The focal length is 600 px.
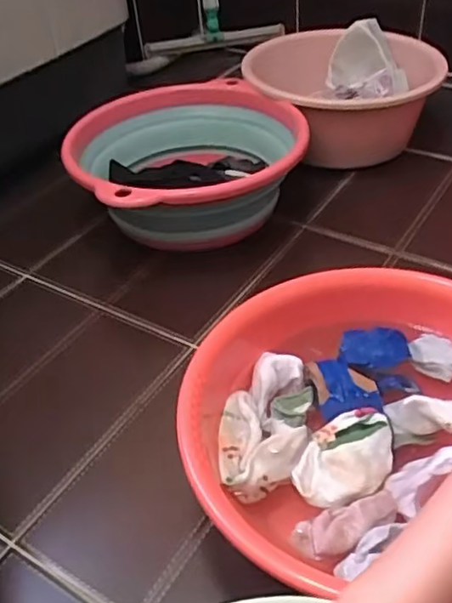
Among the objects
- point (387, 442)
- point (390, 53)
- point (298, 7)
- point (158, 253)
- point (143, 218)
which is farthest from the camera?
point (298, 7)

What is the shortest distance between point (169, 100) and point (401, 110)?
38.4 cm

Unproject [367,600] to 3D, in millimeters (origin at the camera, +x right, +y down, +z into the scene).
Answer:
(81, 171, 338)

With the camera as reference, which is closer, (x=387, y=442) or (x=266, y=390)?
(x=387, y=442)

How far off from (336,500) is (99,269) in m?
0.556

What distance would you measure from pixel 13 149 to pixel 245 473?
728 millimetres

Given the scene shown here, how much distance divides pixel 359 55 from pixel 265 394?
83.4 centimetres

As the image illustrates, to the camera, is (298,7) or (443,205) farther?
(298,7)

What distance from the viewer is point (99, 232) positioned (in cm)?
95.9

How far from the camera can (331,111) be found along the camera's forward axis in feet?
3.073

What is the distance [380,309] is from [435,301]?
0.058 metres

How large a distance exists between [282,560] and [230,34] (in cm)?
128.5

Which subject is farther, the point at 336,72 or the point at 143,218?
the point at 336,72

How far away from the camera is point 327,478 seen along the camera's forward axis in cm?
52.1

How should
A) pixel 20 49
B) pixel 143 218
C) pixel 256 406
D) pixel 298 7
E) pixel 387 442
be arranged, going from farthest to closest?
pixel 298 7, pixel 20 49, pixel 143 218, pixel 256 406, pixel 387 442

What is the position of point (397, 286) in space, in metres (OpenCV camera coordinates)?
(0.184, -0.016, 0.642)

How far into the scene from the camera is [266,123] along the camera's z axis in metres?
0.999

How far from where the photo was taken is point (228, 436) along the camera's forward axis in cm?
56.4

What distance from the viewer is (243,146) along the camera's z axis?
1.043 meters

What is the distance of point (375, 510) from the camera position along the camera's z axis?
0.498 meters

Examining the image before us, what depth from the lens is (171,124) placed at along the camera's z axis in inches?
41.30

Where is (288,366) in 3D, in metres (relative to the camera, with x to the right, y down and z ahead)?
(0.065, 0.068, 0.622)

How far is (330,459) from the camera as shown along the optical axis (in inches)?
21.13
